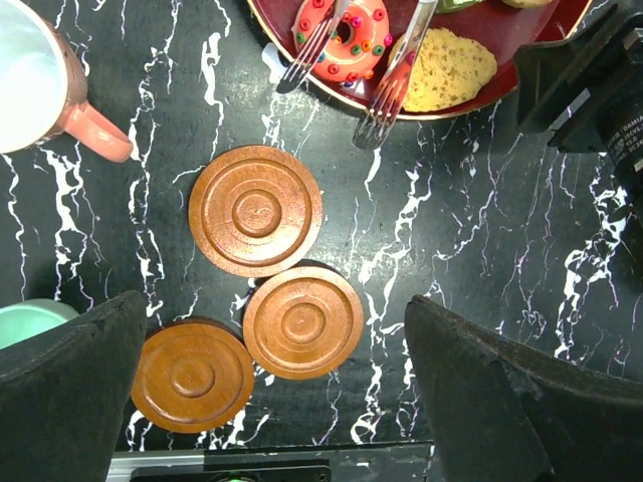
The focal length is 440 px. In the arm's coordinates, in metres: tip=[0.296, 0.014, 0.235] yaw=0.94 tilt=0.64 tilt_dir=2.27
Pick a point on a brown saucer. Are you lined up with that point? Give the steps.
Brown saucer: pixel (254, 206)
Where the gripper would land if it went straight down: (230, 202)
Error right in the image ≈ 0.020 m
Error up in the image ≈ -0.004 m
Image right, in the arm's axes = (cos(yaw), sin(yaw)) = (cos(0.94), sin(0.94)) = (0.590, 0.808)
Image up, in the arm's axes = (-sin(yaw), cos(yaw)) = (-0.808, 0.590)
Move = error right × image right + error up × image up = 0.020 × (0.590, 0.808) + (-0.004) × (-0.808, 0.590) = (0.015, 0.014) m
Target = tip + move = (0.296, 0.014) + (0.015, 0.014) = (0.311, 0.028) m
Distance to move = √(0.015² + 0.014²) = 0.021 m
Lined up (within 0.02 m)? 0.021 ≥ 0.02, so no
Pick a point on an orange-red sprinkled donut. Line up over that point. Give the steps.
Orange-red sprinkled donut: pixel (352, 55)
Where the gripper would land if it went straight down: (230, 202)
Error right in the image ≈ 0.089 m
Error up in the image ≈ 0.109 m
Image right, in the arm's axes = (cos(yaw), sin(yaw)) = (cos(0.94), sin(0.94)) = (0.590, 0.808)
Image up, in the arm's axes = (-sin(yaw), cos(yaw)) = (-0.808, 0.590)
Move = error right × image right + error up × image up = 0.089 × (0.590, 0.808) + 0.109 × (-0.808, 0.590) = (-0.036, 0.136) m
Target = tip + move = (0.296, 0.014) + (-0.036, 0.136) = (0.260, 0.150) m
Distance to move = √((-0.036)² + 0.136²) = 0.141 m
Already lined up (within 0.02 m)? 0.141 ≥ 0.02, so no
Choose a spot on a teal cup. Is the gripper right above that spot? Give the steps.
Teal cup: pixel (17, 321)
Where the gripper would land if it went straight down: (230, 202)
Error right in the image ≈ -0.157 m
Error up in the image ≈ -0.078 m
Image right, in the arm's axes = (cos(yaw), sin(yaw)) = (cos(0.94), sin(0.94)) = (0.590, 0.808)
Image up, in the arm's axes = (-sin(yaw), cos(yaw)) = (-0.808, 0.590)
Move = error right × image right + error up × image up = -0.157 × (0.590, 0.808) + (-0.078) × (-0.808, 0.590) = (-0.030, -0.173) m
Target = tip + move = (0.296, 0.014) + (-0.030, -0.173) = (0.266, -0.159) m
Distance to move = √((-0.030)² + (-0.173)²) = 0.176 m
Lined up (within 0.02 m)? 0.176 ≥ 0.02, so no
